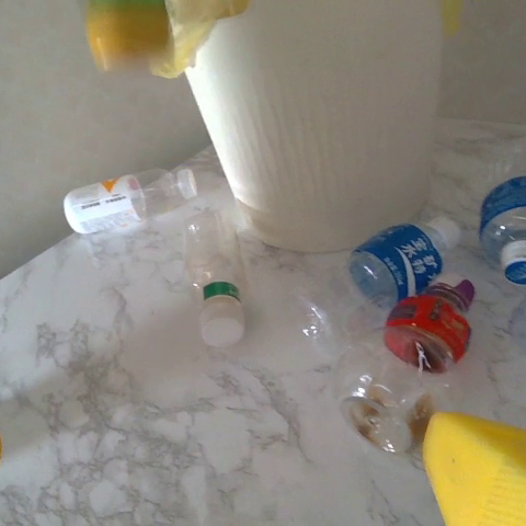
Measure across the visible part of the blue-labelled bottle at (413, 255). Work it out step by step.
True size ≈ 9.8 cm
Opposite edges: (356, 284), (459, 233)
Apparent size = √((459 - 356)² + (284 - 233)²) = 115 px
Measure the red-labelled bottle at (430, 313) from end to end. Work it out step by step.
True size ≈ 6.8 cm
Opposite edges: (420, 370), (437, 281)
Apparent size = √((437 - 420)² + (370 - 281)²) = 91 px
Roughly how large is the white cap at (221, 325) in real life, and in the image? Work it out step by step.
True size ≈ 4.5 cm
Opposite edges: (221, 296), (221, 346)
Apparent size = 346 - 296 = 50 px
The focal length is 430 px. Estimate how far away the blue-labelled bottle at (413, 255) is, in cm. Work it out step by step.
Depth = focal length × true size / apparent size = 430 × 9.8 / 115 = 36.6 cm
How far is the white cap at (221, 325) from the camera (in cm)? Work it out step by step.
Depth = focal length × true size / apparent size = 430 × 4.5 / 50 = 38.7 cm
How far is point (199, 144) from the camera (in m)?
0.84
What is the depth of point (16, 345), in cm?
50.0
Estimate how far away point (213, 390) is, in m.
0.37
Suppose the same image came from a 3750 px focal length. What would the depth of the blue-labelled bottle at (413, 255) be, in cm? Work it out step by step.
Depth = focal length × true size / apparent size = 3750 × 9.8 / 115 = 319.6 cm
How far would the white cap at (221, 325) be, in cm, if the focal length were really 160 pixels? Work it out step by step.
Depth = focal length × true size / apparent size = 160 × 4.5 / 50 = 14.4 cm
